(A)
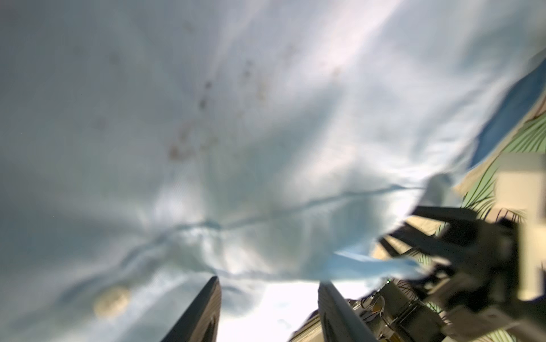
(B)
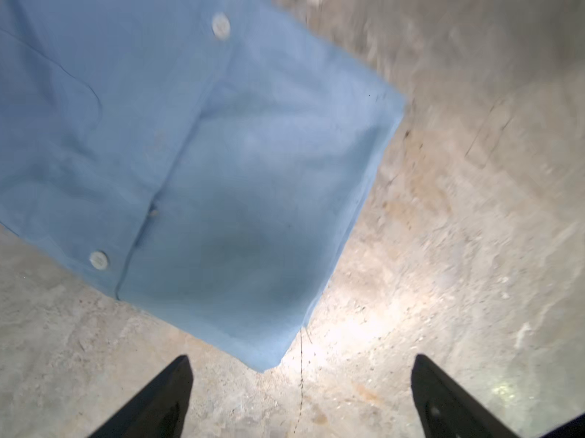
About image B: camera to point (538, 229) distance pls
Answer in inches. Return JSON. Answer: {"answer_in": 8}
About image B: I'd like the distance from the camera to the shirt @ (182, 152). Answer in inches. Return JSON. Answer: {"answer_in": 6}
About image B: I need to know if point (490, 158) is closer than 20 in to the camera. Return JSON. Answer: {"answer": true}
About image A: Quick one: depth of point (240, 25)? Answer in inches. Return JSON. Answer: {"answer_in": 2}
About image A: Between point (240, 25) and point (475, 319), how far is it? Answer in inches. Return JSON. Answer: {"answer_in": 10}
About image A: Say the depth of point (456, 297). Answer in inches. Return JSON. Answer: {"answer_in": 6}
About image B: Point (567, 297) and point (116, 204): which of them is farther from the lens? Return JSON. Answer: {"answer": "point (567, 297)"}
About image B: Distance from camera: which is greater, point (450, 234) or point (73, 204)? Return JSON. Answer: {"answer": "point (450, 234)"}
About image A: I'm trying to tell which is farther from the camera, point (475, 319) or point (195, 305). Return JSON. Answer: {"answer": "point (475, 319)"}
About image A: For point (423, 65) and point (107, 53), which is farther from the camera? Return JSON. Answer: {"answer": "point (423, 65)"}
